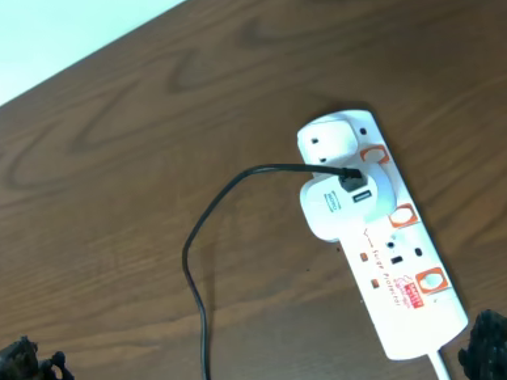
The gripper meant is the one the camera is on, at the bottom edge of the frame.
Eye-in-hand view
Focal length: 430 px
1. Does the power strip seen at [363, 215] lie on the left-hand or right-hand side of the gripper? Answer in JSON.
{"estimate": "right"}
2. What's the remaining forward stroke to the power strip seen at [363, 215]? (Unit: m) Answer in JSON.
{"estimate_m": 0.219}
